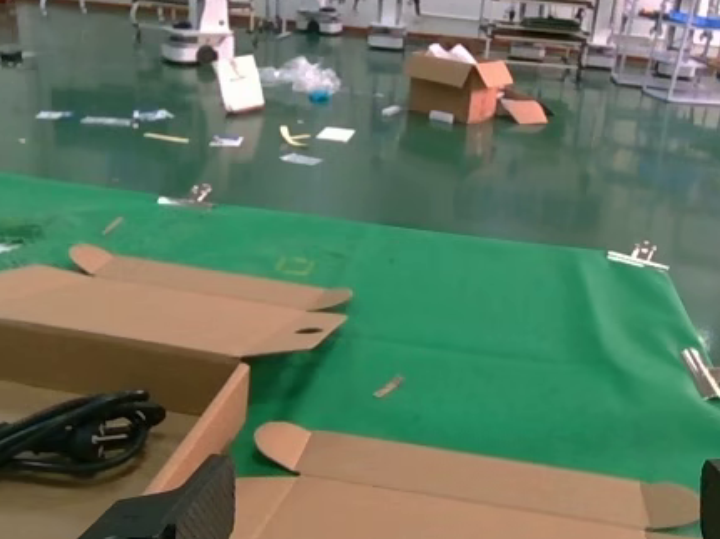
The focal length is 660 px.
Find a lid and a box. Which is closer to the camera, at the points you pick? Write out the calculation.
Lid: pixel (94, 261), depth ≈ 69.5 cm
Box: pixel (376, 514), depth ≈ 41.3 cm
Comparison: 41.3 < 69.5
Closer to the camera: box
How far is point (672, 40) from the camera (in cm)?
653.3
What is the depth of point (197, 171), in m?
3.202
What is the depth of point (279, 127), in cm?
405.0
